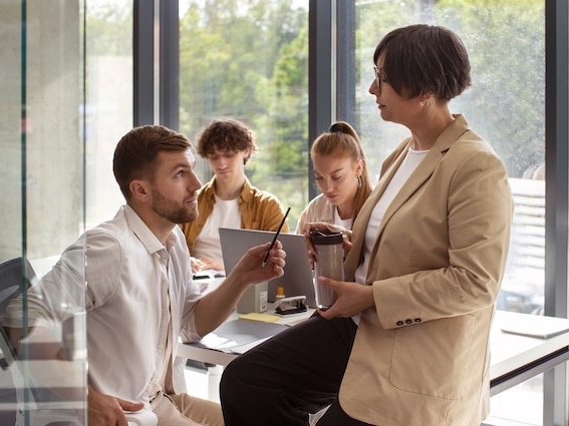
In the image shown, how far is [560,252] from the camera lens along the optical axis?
11.4ft

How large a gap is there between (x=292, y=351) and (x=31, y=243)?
133 centimetres

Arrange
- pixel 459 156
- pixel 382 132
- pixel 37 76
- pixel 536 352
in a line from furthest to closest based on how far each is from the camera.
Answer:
1. pixel 382 132
2. pixel 536 352
3. pixel 459 156
4. pixel 37 76

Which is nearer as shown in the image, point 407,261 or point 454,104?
point 407,261

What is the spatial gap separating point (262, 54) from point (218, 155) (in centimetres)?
102

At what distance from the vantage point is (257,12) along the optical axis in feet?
15.4

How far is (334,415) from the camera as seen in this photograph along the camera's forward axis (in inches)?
69.9

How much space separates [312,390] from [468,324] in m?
0.51

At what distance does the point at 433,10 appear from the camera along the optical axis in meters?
3.96

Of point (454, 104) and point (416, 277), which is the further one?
point (454, 104)

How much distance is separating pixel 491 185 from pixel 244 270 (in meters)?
0.79

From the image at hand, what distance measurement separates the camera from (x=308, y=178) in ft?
14.7

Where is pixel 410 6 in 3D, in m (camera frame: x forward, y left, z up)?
(4.05, -0.71, 1.16)

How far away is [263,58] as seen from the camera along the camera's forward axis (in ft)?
15.4

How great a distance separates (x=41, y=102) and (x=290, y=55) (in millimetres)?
3943

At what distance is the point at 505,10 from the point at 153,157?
7.83 ft

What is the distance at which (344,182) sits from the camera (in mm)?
3349

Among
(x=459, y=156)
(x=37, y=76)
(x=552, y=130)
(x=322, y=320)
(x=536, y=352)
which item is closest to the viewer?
(x=37, y=76)

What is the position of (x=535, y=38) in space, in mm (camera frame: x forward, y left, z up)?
(3591, -1252, 871)

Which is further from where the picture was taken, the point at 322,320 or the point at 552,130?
the point at 552,130

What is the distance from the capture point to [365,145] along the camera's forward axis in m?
4.32

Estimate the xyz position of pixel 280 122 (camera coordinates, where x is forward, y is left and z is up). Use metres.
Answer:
(4.62, 0.03, 0.58)

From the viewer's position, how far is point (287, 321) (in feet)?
8.04
